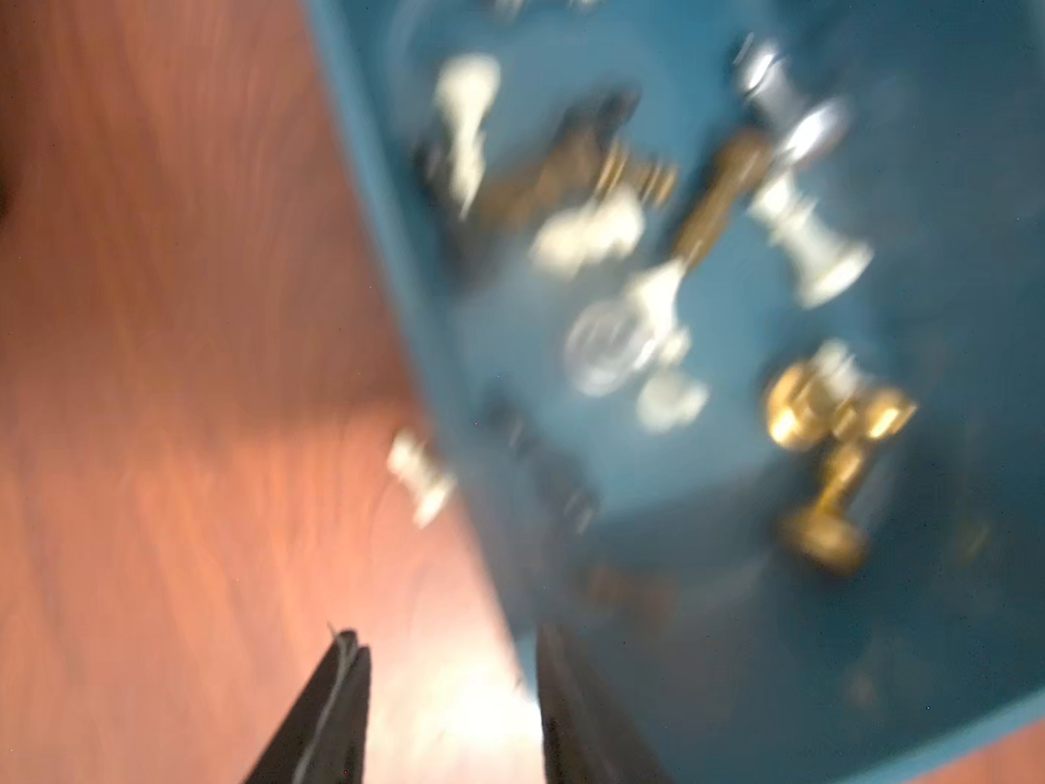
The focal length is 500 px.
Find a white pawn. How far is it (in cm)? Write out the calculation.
Position in the image: (466, 90)
Endpoints: (450, 190), (473, 53)
Size in the image = √((473 − 450)² + (190 − 53)²) = 139 px
True size ≈ 4.6 cm
Distance = focal length × true size / size in the image = 500 × 4.6 / 139 = 16.5 cm
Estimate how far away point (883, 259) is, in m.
0.175
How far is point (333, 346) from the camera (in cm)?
17.4
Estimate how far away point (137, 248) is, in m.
0.171
